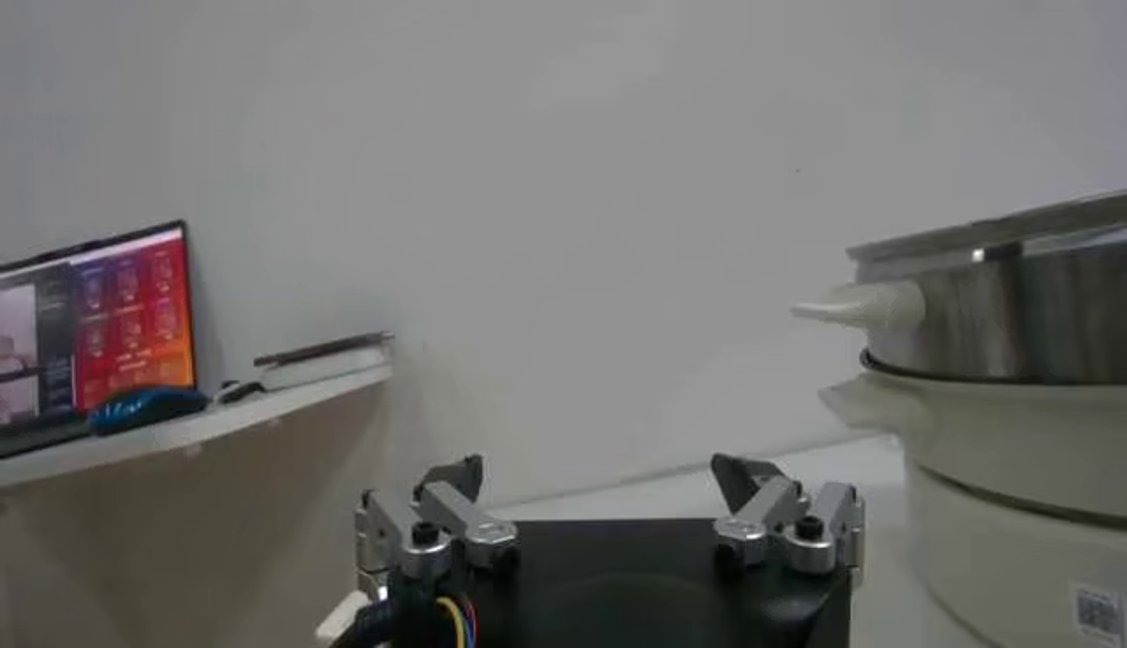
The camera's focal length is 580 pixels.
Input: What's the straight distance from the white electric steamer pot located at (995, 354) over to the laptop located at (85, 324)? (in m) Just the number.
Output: 0.973
